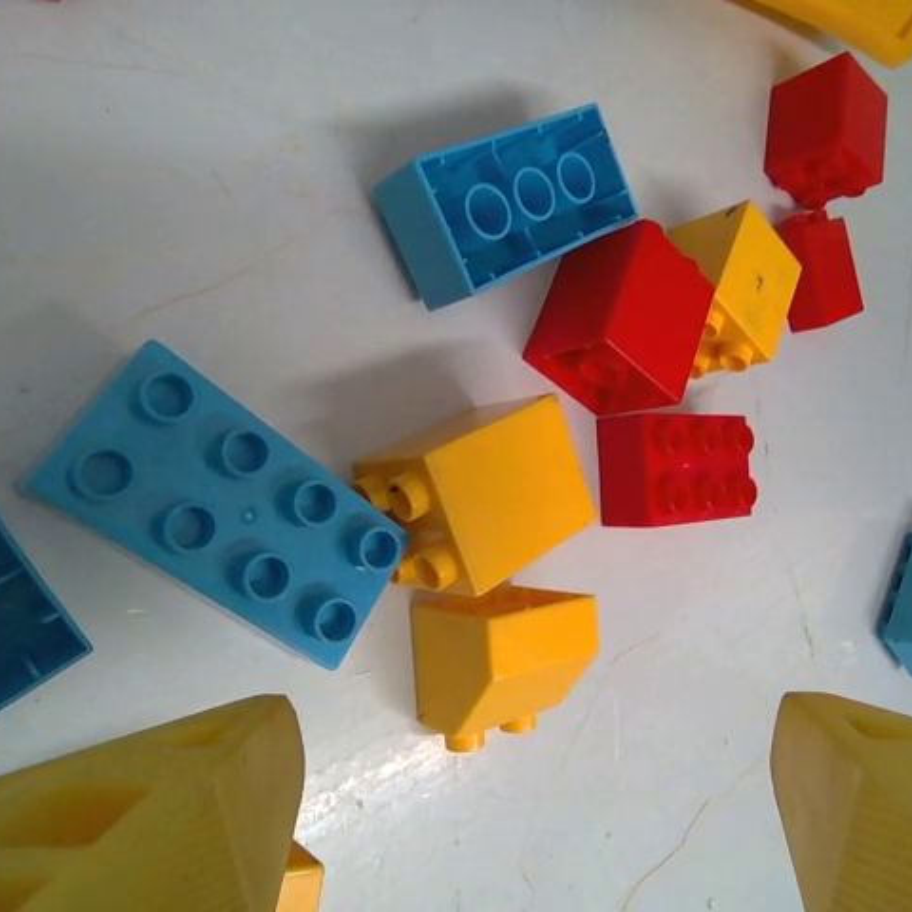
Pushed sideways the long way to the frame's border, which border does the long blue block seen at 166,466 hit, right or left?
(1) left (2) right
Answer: 2
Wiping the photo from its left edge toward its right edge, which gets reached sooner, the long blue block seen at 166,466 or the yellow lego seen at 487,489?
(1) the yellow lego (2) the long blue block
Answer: 2
